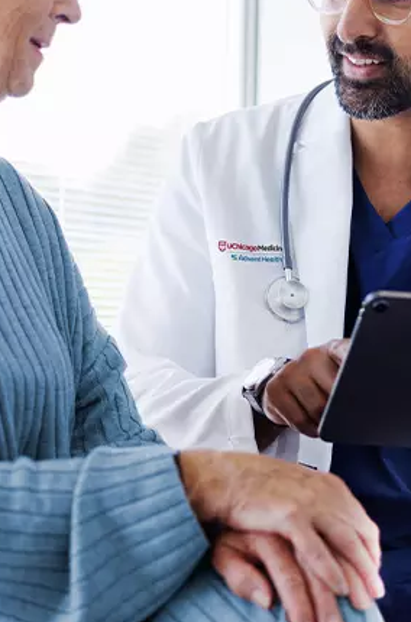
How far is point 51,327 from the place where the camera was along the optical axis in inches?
50.5

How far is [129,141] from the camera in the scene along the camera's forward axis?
2651 millimetres

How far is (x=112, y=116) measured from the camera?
2595mm

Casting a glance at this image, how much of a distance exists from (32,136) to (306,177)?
2.40ft

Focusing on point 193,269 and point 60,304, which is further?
point 193,269

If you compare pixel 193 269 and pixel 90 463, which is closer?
pixel 90 463

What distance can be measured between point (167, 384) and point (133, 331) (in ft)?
0.49

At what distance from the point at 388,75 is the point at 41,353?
864mm

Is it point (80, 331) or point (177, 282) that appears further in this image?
point (177, 282)

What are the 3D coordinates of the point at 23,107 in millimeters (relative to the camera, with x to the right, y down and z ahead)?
(-348, -389, 2396)

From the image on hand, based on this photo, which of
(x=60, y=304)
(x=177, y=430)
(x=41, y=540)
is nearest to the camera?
(x=41, y=540)

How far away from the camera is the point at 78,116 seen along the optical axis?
2511 mm

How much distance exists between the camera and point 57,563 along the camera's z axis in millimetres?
994

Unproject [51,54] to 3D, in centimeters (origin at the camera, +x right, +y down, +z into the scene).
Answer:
(-31, -51, 249)

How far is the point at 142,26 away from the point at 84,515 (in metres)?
1.87

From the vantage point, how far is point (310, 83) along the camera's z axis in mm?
2903

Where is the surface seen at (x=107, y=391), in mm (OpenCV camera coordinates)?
(-106, 87, 1366)

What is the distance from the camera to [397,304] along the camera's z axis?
3.80ft

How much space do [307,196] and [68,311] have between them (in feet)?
1.95

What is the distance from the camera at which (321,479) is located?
1.04 meters

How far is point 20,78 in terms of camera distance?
1.24m

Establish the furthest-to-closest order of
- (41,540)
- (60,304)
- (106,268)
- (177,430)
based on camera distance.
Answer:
(106,268) > (177,430) > (60,304) > (41,540)

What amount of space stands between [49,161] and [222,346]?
2.56 ft
